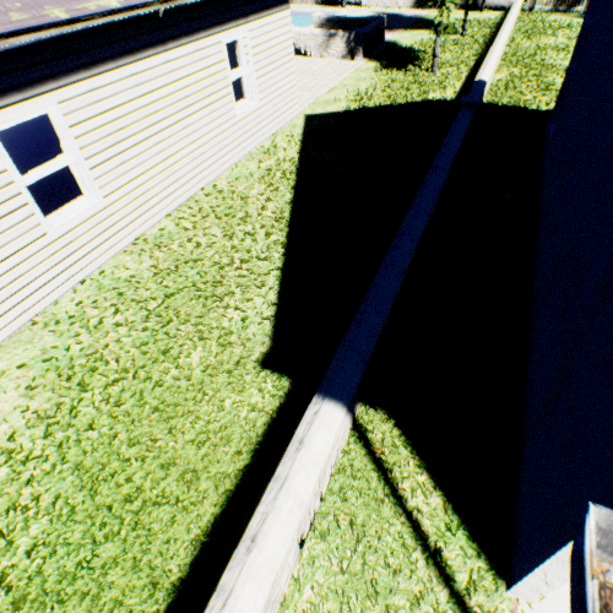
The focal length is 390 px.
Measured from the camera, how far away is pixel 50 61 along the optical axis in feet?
17.5

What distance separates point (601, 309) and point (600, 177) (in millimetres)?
1641

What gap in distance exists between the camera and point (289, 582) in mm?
3623

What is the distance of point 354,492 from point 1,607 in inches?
124

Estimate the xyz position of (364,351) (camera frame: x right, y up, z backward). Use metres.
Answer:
(0.66, -0.48, -4.32)

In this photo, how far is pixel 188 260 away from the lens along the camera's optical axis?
6.89 meters

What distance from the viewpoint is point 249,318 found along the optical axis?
19.4ft

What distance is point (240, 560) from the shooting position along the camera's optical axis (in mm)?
3093

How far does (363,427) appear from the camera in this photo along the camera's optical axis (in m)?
4.52

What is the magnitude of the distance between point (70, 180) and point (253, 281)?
6.07 metres

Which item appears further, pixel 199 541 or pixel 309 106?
pixel 309 106

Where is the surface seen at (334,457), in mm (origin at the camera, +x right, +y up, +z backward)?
(298, -1519, -4089)

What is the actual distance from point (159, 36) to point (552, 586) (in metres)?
8.84

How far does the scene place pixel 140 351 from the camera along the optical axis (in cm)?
560

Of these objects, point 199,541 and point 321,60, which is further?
point 321,60

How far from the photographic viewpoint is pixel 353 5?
83.4 feet

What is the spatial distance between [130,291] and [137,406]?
2247 millimetres

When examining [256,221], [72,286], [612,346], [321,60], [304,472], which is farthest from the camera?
[321,60]

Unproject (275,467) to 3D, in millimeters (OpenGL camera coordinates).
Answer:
(-311, -1694, -4341)

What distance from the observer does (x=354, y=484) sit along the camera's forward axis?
4.10 m

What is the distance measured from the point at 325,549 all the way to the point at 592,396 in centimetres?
268

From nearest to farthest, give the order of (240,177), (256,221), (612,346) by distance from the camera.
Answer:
(612,346) → (256,221) → (240,177)

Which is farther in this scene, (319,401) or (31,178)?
(31,178)
